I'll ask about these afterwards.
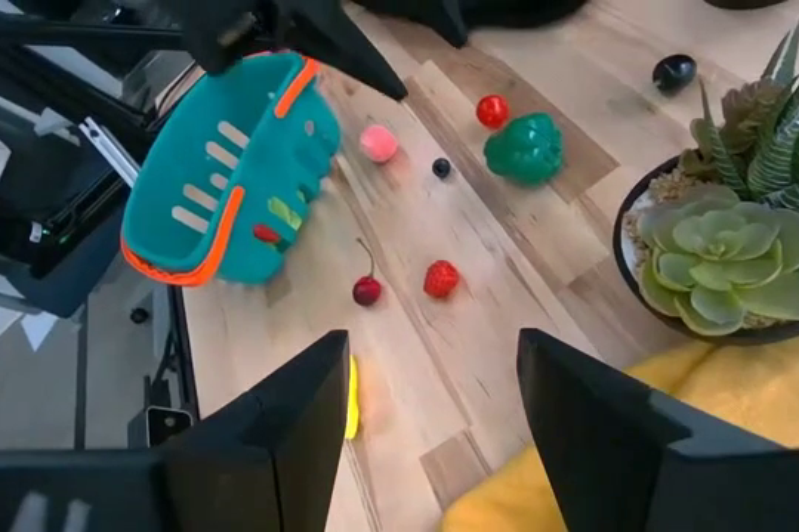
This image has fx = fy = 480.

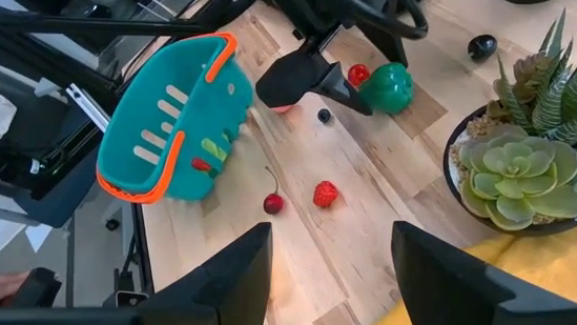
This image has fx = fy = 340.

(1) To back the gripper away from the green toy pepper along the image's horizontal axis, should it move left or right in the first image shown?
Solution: left
